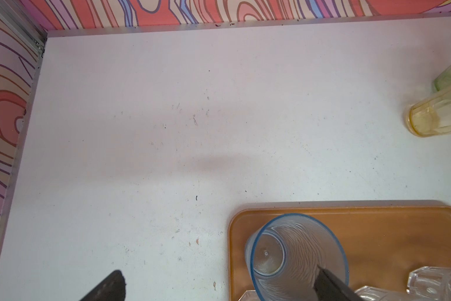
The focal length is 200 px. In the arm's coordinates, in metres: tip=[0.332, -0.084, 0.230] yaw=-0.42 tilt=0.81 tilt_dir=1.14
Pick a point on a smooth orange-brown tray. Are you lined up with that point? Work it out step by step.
Smooth orange-brown tray: at (393, 240)
Going straight down, the gripper lands at: (216, 258)
Offset right in the picture ≈ 0.275 m
Offset up in the picture ≈ 0.023 m
Picture right, in the arm's axes = (cos(yaw), sin(yaw)) = (cos(-0.42), sin(-0.42)) = (0.913, -0.408)
Picture up, in the arm's axes = (-sin(yaw), cos(yaw)) = (0.408, 0.913)
Move = offset right · picture right + offset up · picture up = 0.275 · (0.913, -0.408) + 0.023 · (0.408, 0.913) = (0.260, -0.091) m
New position = tip + move = (0.332, -0.084) + (0.260, -0.091) = (0.592, -0.175) m
Length of the move = √(0.260² + (-0.091)²) = 0.275 m
Lined up (within 0.02 m)? 0.275 ≥ 0.02, so no
